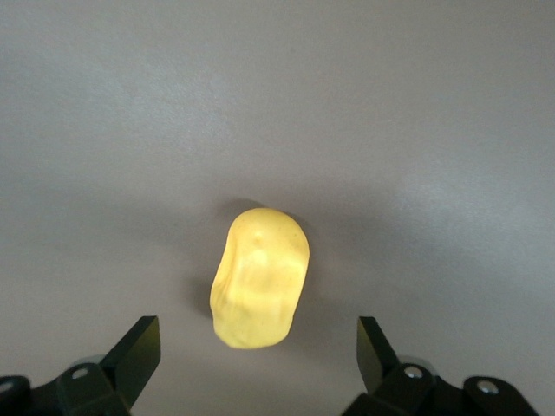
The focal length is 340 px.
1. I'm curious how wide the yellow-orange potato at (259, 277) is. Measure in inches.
approximately 1.9 inches
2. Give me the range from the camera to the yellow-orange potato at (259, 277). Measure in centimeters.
approximately 17.5 centimeters
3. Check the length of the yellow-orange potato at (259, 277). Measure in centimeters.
approximately 7.8 centimeters
